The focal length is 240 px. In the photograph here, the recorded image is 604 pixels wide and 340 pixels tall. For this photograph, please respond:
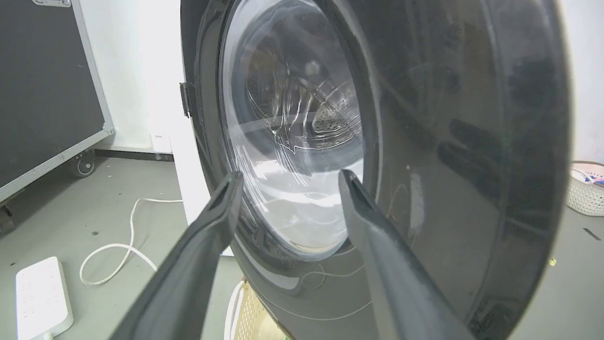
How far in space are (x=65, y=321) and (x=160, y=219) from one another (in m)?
0.360

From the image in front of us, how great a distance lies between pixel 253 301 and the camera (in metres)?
0.488

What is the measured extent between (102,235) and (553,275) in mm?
1394

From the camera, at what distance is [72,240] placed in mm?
702

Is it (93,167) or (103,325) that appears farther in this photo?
(93,167)

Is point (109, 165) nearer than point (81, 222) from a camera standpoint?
No

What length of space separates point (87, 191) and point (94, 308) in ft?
1.922

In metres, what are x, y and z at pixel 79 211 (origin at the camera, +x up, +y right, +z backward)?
(-0.152, -0.804, -0.809)

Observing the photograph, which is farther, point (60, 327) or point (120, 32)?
point (120, 32)

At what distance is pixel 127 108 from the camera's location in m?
1.020

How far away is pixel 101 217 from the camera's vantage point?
794mm

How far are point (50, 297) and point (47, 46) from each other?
806 mm

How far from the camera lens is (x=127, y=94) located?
3.245 ft

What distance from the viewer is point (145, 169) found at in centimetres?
107.5

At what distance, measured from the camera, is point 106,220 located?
2.569 ft

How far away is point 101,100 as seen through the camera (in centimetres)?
98.1

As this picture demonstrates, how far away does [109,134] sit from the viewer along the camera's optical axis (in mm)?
1039

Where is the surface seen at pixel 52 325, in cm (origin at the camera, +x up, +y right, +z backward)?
(-33.6, -53.8, -46.6)

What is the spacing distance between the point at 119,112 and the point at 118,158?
0.825 ft

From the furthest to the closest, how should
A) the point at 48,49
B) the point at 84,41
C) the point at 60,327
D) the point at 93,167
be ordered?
the point at 93,167
the point at 84,41
the point at 48,49
the point at 60,327

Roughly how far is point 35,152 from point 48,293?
0.507 m

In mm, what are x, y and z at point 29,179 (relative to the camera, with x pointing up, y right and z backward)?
(-31, -899, -714)

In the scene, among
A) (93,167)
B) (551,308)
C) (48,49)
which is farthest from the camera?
(93,167)
